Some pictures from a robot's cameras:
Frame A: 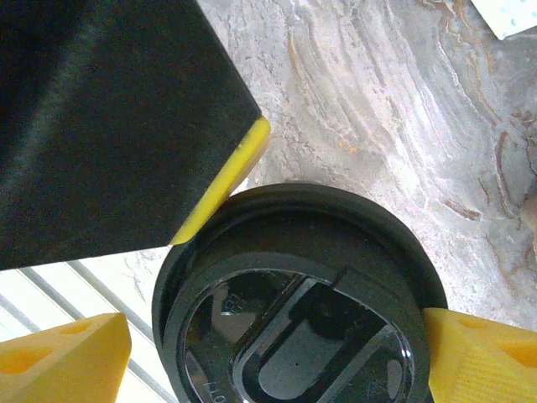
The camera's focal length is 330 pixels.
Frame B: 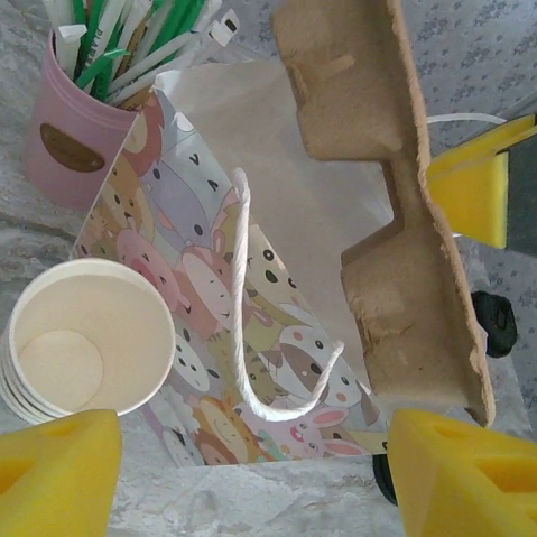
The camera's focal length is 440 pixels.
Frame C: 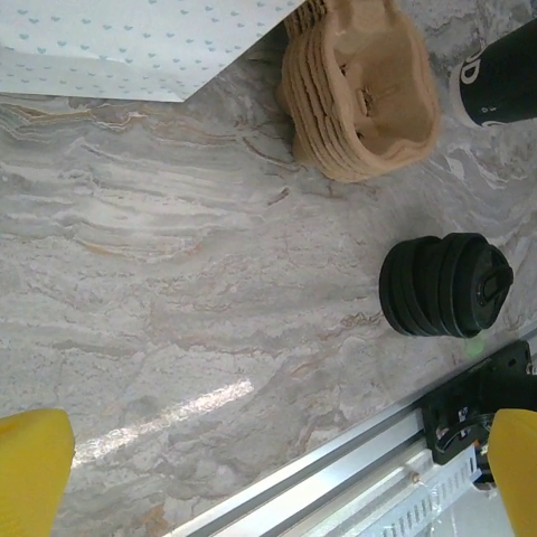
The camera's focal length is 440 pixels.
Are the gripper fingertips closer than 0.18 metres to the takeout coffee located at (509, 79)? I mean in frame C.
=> No.
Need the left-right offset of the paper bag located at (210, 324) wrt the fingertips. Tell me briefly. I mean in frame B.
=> Close to 0.026 metres left.
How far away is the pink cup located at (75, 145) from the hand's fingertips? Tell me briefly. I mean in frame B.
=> Close to 0.334 metres.
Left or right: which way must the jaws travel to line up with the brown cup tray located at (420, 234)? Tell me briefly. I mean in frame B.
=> That's right.
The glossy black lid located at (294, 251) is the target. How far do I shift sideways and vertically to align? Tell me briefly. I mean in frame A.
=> Roughly 0.005 metres right and 0.029 metres up.
